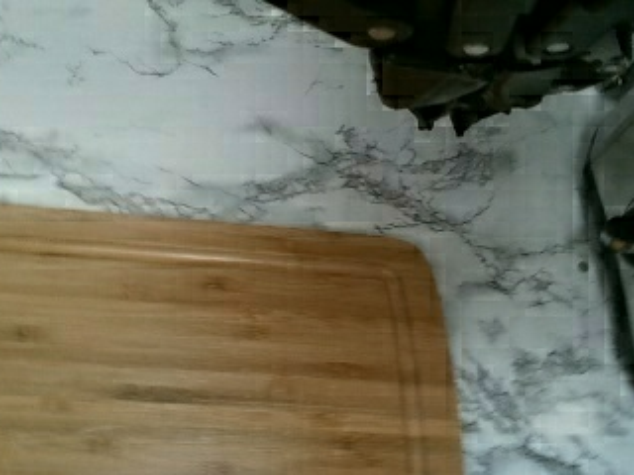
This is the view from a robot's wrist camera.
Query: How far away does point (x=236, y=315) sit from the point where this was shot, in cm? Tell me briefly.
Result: Relative to the camera, point (x=236, y=315) sits at a depth of 28.2 cm.
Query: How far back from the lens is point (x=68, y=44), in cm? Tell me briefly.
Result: Along the camera's viewing axis, point (x=68, y=44) is 36.0 cm out.
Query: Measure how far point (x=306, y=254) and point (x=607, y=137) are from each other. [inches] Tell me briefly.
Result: The vector from point (x=306, y=254) to point (x=607, y=137) has a length of 6.4 in.
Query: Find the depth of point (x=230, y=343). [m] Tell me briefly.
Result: In this image, the depth of point (x=230, y=343) is roughly 0.277 m.
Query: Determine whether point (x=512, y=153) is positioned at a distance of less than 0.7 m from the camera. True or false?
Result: true
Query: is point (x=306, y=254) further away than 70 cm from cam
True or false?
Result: false
